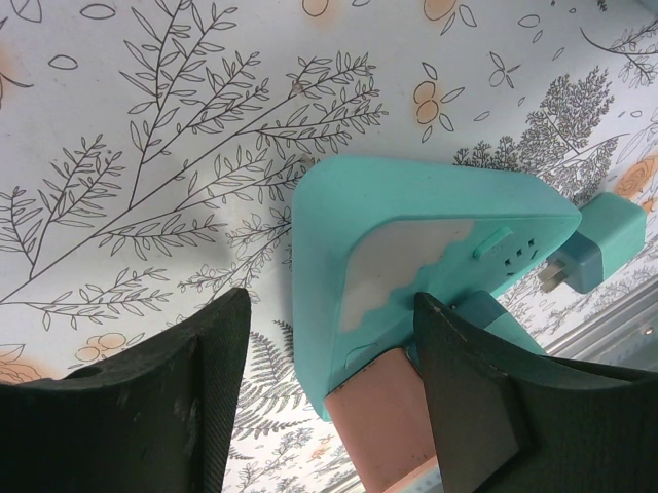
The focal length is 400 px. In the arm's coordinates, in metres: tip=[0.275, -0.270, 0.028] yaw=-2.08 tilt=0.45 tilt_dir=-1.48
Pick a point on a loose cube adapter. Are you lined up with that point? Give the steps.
Loose cube adapter: at (607, 236)
Where the gripper would land: (328, 298)
Error right in the image ≈ 0.161 m
Error up in the image ≈ -0.018 m (as if seen from straight overhead; perspective puts the point's pixel above the landing spot)
Image right, in the arm's axes = (cos(yaw), sin(yaw)) = (cos(-2.08), sin(-2.08)) = (-0.487, -0.873)
Image up, in the arm's axes = (-sin(yaw), cos(yaw)) = (0.873, -0.487)
Move = error right × image right + error up × image up = 0.161 × (-0.487, -0.873) + (-0.018) × (0.873, -0.487) = (-0.094, -0.132) m
Goal = tip + move = (0.275, -0.270) + (-0.094, -0.132) = (0.181, -0.402) m
Distance to move = √((-0.094)² + (-0.132)²) = 0.162 m
Lined up (within 0.02 m)? 0.162 ≥ 0.02, so no
